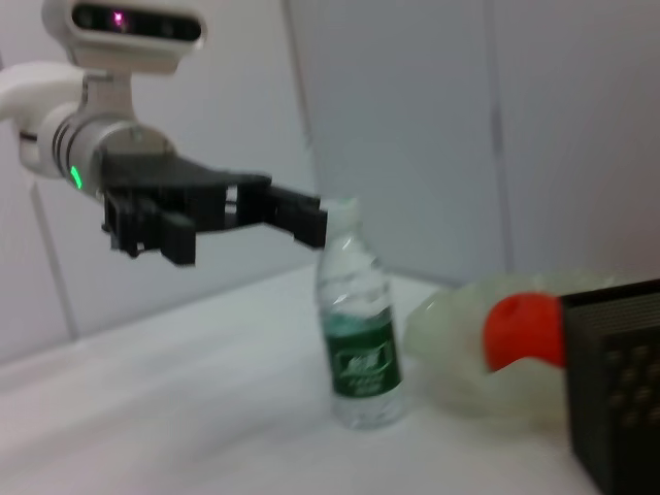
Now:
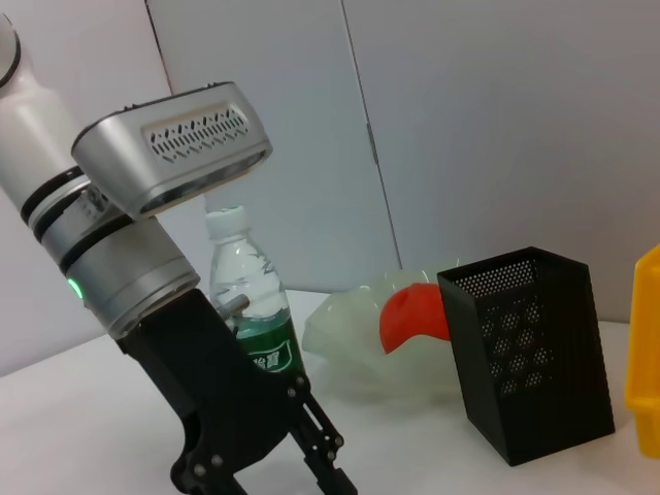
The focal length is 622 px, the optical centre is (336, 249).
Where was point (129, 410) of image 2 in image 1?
[227, 381]
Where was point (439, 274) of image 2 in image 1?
[562, 298]
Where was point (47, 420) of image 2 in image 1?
[152, 378]
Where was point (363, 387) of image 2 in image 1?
[460, 396]
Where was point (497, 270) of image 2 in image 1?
[627, 301]
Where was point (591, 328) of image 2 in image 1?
out of view
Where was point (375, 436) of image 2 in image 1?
[470, 454]
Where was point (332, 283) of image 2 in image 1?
[434, 274]
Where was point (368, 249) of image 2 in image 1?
[477, 245]
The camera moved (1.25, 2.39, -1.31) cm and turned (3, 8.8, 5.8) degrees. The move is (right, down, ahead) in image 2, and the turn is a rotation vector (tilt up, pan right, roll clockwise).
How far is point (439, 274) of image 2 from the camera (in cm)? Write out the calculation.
In image 1: (562, 298)
Lens distortion: small
Without the rotation = (562, 298) rotated by (-3, -8.8, -5.8) degrees = (465, 311)
Parallax in y = 311 - 274 = 37 px
Pixels from centre = 311 - 249 = 62 px
Depth = (focal length * move down - pixels from centre * move ahead) / parallax = (622 * 2.39 - 62 * (-1.31)) / 37 = (1486.58 - (-81.22)) / 37 = 1567.8 / 37 = 42.4 cm
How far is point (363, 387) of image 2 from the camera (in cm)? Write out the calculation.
In image 1: (460, 396)
Lens distortion: small
Without the rotation = (460, 396) rotated by (-3, -8.8, -5.8) degrees = (380, 419)
Parallax in y = 419 - 387 = 32 px
Pixels from centre = 419 - 249 = 170 px
Depth = (focal length * move down - pixels from centre * move ahead) / parallax = (622 * 2.39 - 170 * (-1.31)) / 32 = (1486.58 - (-222.7)) / 32 = 1709.28 / 32 = 53.4 cm
